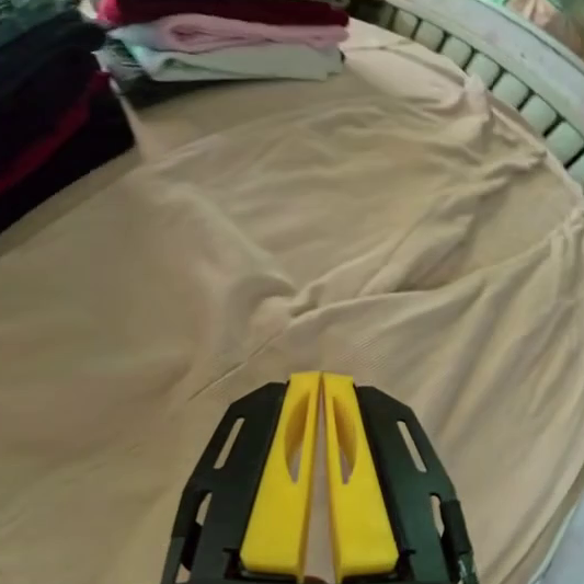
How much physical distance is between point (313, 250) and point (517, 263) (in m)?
0.26

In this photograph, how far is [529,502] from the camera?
0.584ft

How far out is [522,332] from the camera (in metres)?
0.26

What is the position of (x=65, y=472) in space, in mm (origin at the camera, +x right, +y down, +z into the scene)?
(-156, 105, 148)

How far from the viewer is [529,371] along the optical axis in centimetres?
24.3

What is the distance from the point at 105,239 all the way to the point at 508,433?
15.48 inches

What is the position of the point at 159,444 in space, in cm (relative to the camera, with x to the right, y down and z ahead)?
(-8.7, 9.1, 16.9)

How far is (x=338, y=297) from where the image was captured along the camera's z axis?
24.4cm

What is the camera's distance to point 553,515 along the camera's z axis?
0.18m

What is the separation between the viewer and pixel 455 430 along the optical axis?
8.00 inches

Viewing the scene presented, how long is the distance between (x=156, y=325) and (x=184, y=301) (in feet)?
0.09

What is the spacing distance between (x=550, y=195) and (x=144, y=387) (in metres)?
0.67

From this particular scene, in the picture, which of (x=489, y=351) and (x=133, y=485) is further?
(x=489, y=351)

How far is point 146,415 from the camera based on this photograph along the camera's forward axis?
0.579ft

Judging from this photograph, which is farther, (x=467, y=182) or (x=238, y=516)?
(x=467, y=182)

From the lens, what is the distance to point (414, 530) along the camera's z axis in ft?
0.17

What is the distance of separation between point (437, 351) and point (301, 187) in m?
0.20

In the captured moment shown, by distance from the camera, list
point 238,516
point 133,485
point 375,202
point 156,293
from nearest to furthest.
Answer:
point 238,516 < point 133,485 < point 156,293 < point 375,202

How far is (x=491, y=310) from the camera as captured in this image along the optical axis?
26.7cm

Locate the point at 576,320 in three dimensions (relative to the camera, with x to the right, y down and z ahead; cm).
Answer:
(36.7, 1.0, 29.4)

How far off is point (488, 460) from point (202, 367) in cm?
24.0

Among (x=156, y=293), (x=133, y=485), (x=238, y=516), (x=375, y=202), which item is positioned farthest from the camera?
(x=375, y=202)

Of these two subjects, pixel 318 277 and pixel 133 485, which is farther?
pixel 318 277
